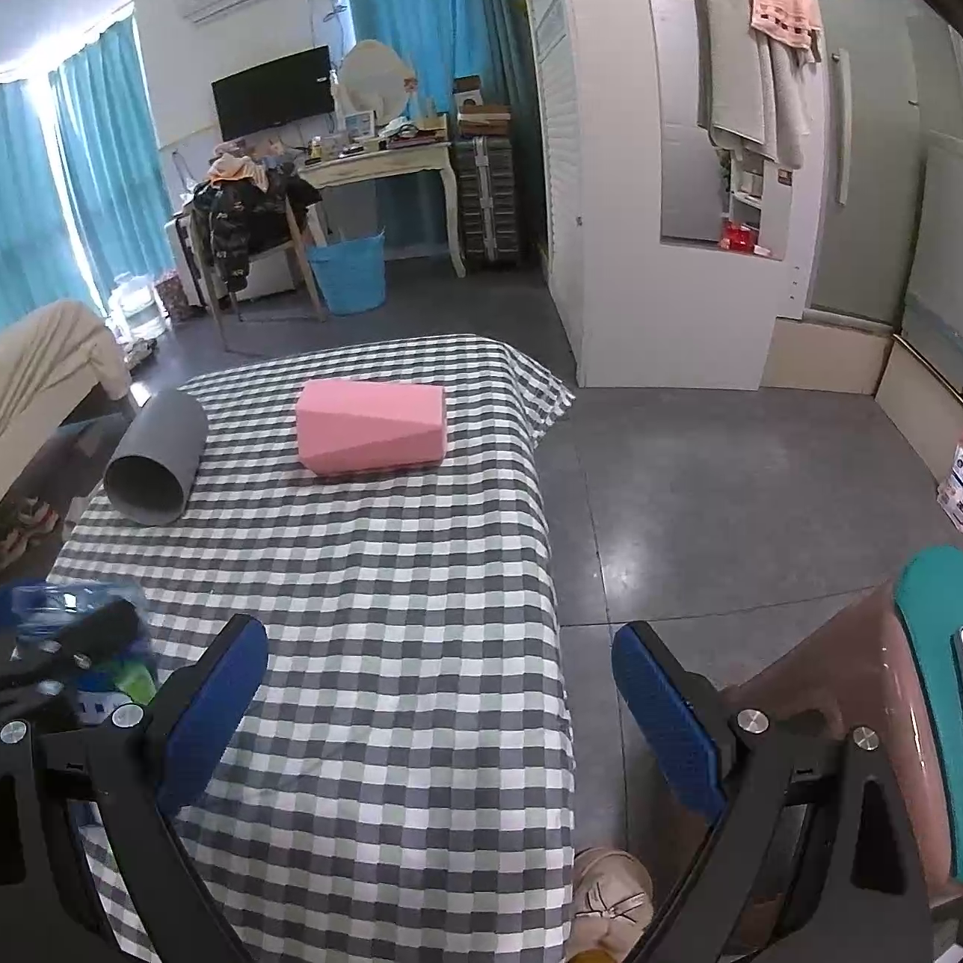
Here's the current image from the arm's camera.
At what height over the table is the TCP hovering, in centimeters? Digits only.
9.3
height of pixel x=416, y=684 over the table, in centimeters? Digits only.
0.0
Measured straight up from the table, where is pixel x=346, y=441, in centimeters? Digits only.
3.5
